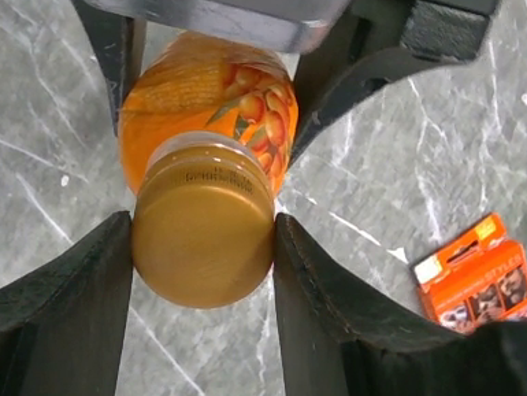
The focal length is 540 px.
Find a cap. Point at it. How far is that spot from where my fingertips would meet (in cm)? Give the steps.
Where the fingertips would meet: pixel (201, 227), depth: about 14.9 cm
Cap: pixel (203, 230), depth: about 13.9 cm
Forward = object depth - fingertip depth = 13.9 - 14.9 = -1.0 cm
Right of the fingertips: about 0.1 cm
Down from the fingertips: about 0.0 cm
Distance = sqrt(forward^2 + right^2 + down^2) = sqrt((-1.0)^2 + 0.1^2 + 0.0^2) = 1.0 cm
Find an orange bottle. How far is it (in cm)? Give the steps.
Position in the image: (208, 115)
Opposite edges: (121, 156), (281, 186)
Size in the image = sqrt((281 - 121)^2 + (186 - 156)^2) = 163 px
True size: about 5.4 cm
Depth = focal length * true size / size in the image = 540 * 5.4 / 163 = 17.9 cm
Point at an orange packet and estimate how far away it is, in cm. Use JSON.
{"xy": [477, 282], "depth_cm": 48.1}
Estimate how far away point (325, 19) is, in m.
0.080
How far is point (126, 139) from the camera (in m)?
0.181
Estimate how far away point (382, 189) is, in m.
0.458
